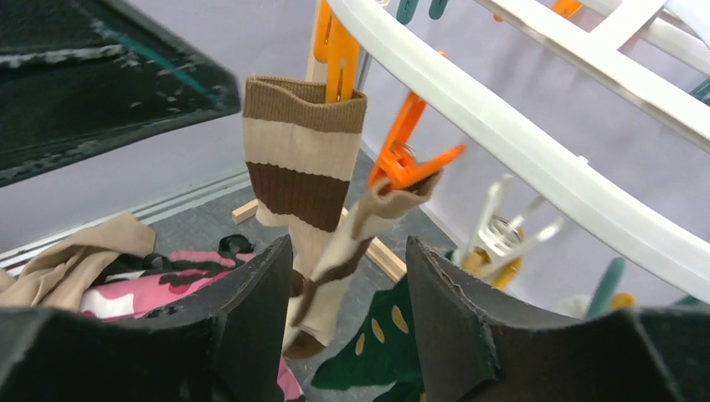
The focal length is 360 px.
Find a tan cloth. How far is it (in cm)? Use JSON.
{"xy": [60, 272], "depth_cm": 41.7}
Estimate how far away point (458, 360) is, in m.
0.08
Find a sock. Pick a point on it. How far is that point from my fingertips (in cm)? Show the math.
Where the fingertips would meet: pixel (349, 243), depth ≈ 15.0 cm
Sock: pixel (301, 131), depth ≈ 21.5 cm
Forward = object depth − fingertip depth = 21.5 − 15.0 = 6.5 cm
Right of the fingertips ≈ -2.9 cm
Down from the fingertips ≈ -5.8 cm
Total distance = √(forward² + right² + down²) = √(6.5² + (-2.9)² + (-5.8)²) = 9.2 cm
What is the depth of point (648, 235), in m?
0.10
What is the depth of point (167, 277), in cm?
46.4
